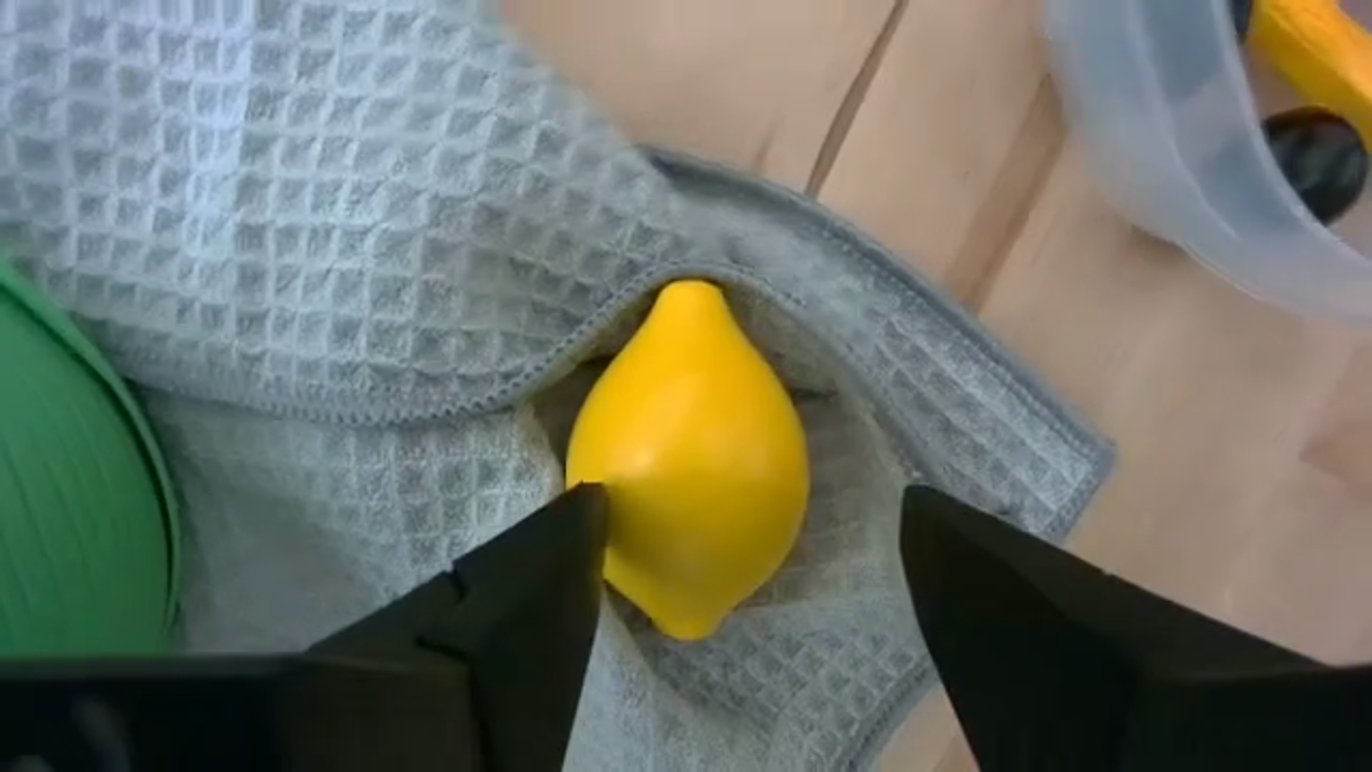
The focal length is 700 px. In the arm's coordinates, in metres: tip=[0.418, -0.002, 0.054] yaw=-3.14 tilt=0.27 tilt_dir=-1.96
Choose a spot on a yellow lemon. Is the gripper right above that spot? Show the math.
Yellow lemon: at (687, 464)
Spot straight below the gripper: (744, 496)
Gap right in the image ≈ -0.010 m
Gap up in the image ≈ 0.006 m
Image right, in the arm's axes = (cos(yaw), sin(yaw)) = (cos(-3.14), sin(-3.14)) = (-1.000, -0.002)
Image up, in the arm's axes = (-sin(yaw), cos(yaw)) = (0.002, -1.000)
Move = gap right × image right + gap up × image up = -0.010 × (-1.000, -0.002) + 0.006 × (0.002, -1.000) = (0.010, -0.006) m
Goal = tip + move = (0.418, -0.002) + (0.010, -0.006) = (0.428, -0.008) m
Distance to move = √(0.010² + (-0.006)²) = 0.012 m
Lined up (within 0.02 m)? 0.012 < 0.02, so yes
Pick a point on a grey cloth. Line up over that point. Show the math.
Grey cloth: at (322, 215)
Spot straight below the gripper: (744, 496)
Gap right in the image ≈ -0.070 m
Gap up in the image ≈ 0.048 m
Image right, in the arm's axes = (cos(yaw), sin(yaw)) = (cos(-3.14), sin(-3.14)) = (-1.000, -0.002)
Image up, in the arm's axes = (-sin(yaw), cos(yaw)) = (0.002, -1.000)
Move = gap right × image right + gap up × image up = -0.070 × (-1.000, -0.002) + 0.048 × (0.002, -1.000) = (0.070, -0.048) m
Goal = tip + move = (0.418, -0.002) + (0.070, -0.048) = (0.488, -0.050) m
Distance to move = √(0.070² + (-0.048)²) = 0.085 m
Lined up to begin with (within 0.02 m)? 0.085 ≥ 0.02, so no
